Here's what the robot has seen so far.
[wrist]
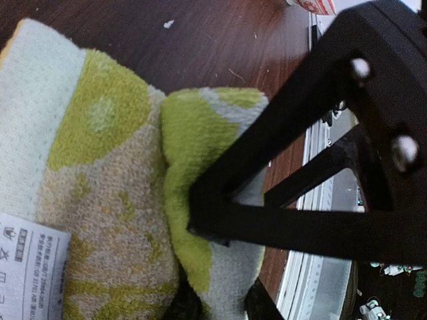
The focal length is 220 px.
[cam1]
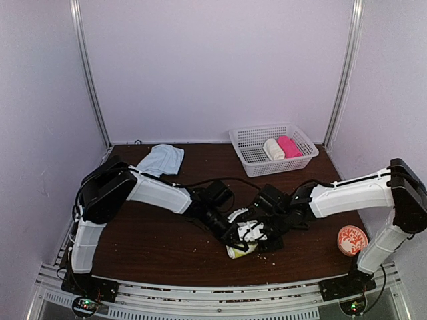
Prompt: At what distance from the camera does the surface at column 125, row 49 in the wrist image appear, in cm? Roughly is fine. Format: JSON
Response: {"result_cm": 8}

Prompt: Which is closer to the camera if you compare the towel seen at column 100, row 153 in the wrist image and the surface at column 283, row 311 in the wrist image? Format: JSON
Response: {"result": "towel seen at column 100, row 153 in the wrist image"}

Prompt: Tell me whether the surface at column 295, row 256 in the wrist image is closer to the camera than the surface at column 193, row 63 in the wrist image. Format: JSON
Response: {"result": false}

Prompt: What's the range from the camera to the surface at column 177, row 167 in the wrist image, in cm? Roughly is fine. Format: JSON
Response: {"result_cm": 7}

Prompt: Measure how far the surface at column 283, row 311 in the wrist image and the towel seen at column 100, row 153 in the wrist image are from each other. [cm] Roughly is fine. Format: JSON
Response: {"result_cm": 22}

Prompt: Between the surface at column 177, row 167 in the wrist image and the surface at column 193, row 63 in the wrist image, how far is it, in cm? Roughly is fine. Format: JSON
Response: {"result_cm": 7}

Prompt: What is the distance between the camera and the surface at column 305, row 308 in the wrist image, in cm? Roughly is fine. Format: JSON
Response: {"result_cm": 23}

